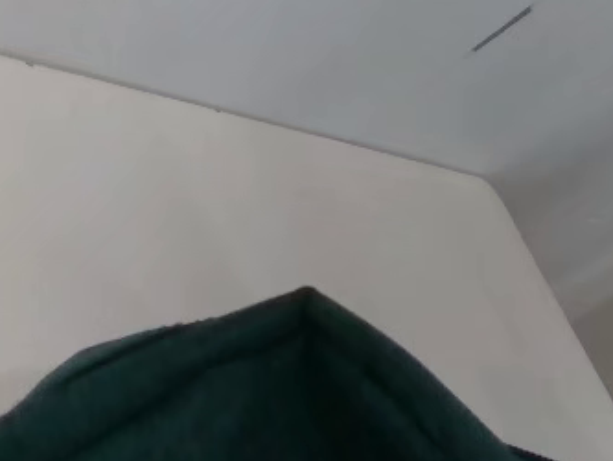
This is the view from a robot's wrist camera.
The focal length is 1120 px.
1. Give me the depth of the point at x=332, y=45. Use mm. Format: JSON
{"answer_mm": 598}
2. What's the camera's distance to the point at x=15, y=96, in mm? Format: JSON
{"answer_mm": 482}
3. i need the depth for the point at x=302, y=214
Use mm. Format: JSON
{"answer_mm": 628}
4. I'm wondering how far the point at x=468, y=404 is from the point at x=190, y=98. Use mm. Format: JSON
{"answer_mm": 248}
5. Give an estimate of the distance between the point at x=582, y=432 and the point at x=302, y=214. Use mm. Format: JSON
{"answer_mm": 301}
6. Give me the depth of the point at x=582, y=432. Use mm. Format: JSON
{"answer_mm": 791}
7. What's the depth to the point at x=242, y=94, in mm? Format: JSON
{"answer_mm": 607}
